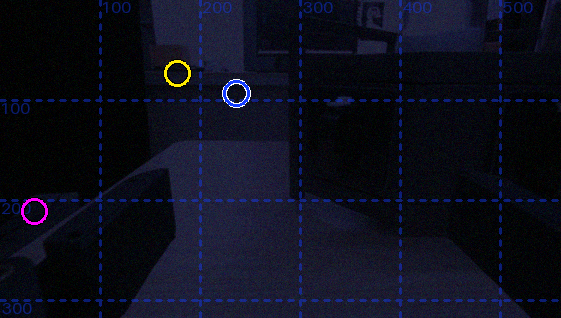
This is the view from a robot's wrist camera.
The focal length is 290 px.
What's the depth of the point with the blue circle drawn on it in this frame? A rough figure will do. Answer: 5ft.
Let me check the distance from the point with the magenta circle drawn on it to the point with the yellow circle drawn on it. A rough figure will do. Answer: 3ft.
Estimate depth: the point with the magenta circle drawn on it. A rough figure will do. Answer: 5ft.
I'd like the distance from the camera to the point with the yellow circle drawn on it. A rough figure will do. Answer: 5ft.
